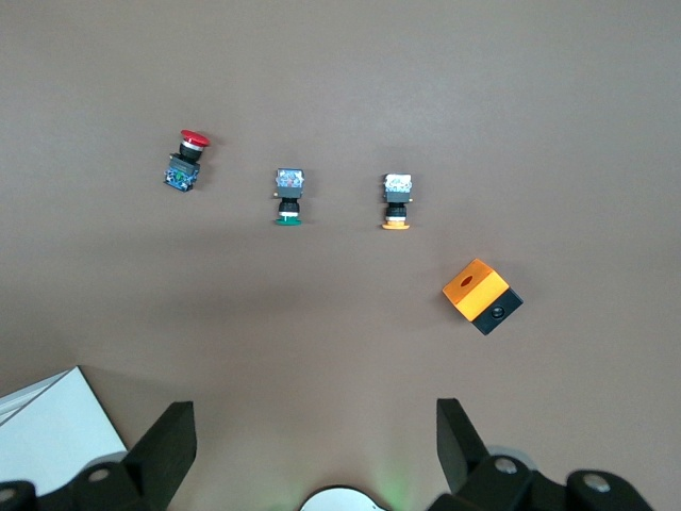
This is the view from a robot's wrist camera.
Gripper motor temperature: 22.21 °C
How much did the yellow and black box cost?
Can't tell from the photo.

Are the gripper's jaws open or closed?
The gripper's jaws are open.

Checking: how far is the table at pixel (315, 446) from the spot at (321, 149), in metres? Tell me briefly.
About 0.482 metres apart.

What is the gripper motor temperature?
The gripper motor temperature is 22.21 °C.

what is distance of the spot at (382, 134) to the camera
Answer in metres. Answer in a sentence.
I'd say 0.574 metres.

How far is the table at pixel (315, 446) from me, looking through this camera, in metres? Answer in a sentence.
Its depth is about 0.689 metres.

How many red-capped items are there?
Just one.

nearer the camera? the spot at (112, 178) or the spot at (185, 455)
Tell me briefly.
the spot at (185, 455)

